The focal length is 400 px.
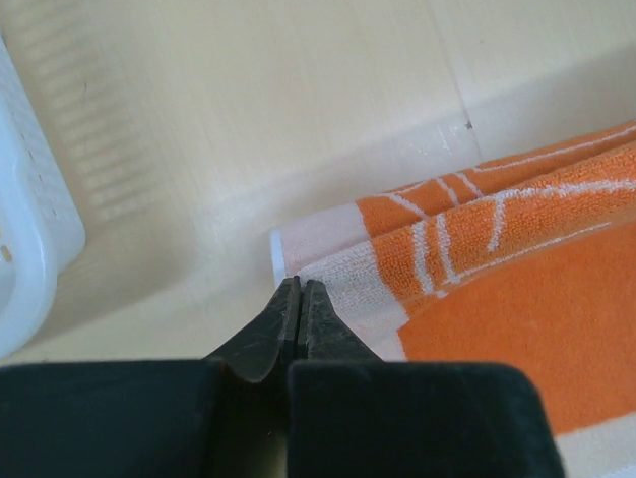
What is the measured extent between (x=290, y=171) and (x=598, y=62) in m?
0.21

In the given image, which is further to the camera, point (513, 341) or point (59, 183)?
point (513, 341)

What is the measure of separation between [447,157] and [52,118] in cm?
24.8

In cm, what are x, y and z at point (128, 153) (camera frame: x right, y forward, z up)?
(-11.9, 24.9, 5.4)

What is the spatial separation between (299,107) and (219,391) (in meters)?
0.23

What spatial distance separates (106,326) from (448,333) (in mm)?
220

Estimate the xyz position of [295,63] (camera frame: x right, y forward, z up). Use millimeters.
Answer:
(-14, 248, 109)

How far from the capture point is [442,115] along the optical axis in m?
0.25

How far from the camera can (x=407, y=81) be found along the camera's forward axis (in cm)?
25.0

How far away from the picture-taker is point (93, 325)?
9.98 inches

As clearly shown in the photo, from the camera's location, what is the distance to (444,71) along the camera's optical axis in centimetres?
25.0

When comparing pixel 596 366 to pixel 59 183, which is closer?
pixel 59 183

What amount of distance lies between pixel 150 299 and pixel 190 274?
0.03 metres

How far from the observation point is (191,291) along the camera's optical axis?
254 millimetres

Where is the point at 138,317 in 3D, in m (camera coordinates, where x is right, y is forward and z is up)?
(-0.115, 0.254, -0.051)

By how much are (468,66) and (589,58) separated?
7.8 centimetres

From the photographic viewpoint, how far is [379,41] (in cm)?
24.9

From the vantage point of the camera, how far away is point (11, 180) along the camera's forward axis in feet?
0.46

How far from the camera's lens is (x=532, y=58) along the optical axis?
0.25 meters

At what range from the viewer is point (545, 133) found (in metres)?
0.25
